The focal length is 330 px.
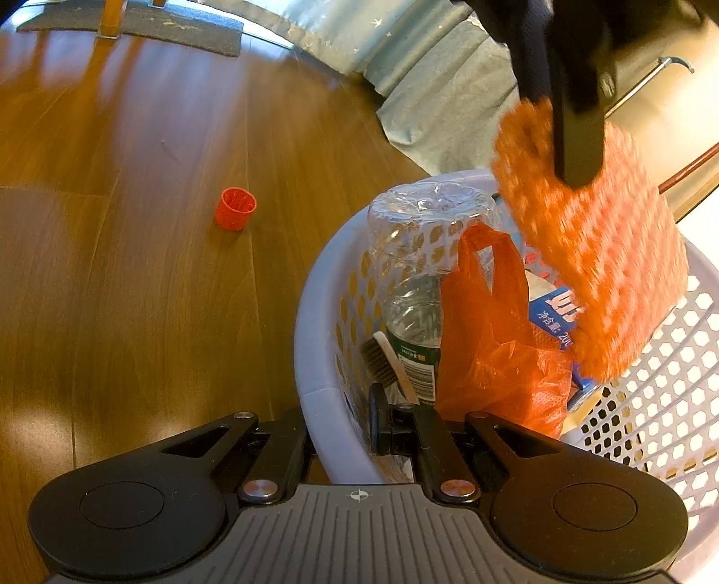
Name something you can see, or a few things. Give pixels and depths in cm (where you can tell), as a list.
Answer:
- orange plastic bag (489, 341)
- red bottle cap (235, 208): 29.6 cm
- clear plastic bottle (422, 251)
- basket (314, 359)
- brush (386, 354)

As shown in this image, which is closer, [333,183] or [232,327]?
[232,327]

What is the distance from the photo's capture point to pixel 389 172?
57.7 cm

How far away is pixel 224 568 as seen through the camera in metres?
0.04

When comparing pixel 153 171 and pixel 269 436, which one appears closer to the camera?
pixel 269 436

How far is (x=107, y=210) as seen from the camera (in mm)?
218

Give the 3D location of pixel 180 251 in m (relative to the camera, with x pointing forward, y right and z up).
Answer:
(0.246, -0.140, 0.054)

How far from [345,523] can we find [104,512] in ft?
0.15

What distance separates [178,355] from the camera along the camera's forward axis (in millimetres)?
205

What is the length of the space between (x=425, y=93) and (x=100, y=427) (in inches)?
32.31

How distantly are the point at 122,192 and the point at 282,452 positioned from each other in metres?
0.29

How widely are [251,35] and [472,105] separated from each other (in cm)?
64.1

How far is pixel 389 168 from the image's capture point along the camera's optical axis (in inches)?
23.13

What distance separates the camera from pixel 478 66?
549mm

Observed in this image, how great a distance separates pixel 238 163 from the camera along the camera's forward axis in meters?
0.34

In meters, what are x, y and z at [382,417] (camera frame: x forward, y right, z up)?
(0.091, 0.008, -0.028)

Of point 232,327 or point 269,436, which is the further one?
point 232,327

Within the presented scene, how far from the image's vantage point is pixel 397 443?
0.09 m
